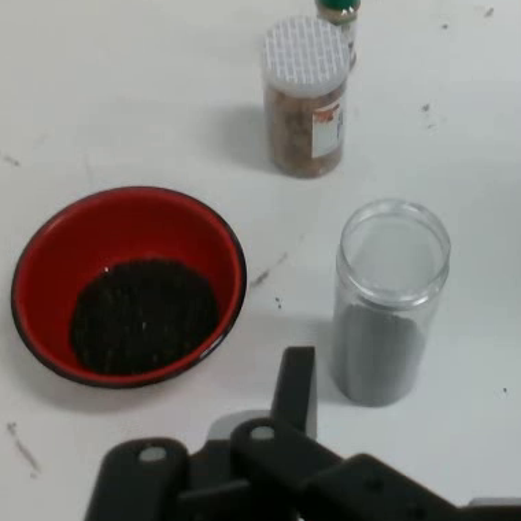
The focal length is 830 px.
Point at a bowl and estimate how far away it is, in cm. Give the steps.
Pixel: (130, 217)
Opposite edges: (13, 287), (246, 287)
Span in the image = 246 - 13 = 233 px
Real span ≈ 15.7 cm
Distance = focal length × real span / span in the image = 830 × 15.7 / 233 = 55.9 cm
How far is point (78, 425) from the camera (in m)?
0.58
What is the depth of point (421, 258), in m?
0.46
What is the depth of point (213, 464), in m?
0.14
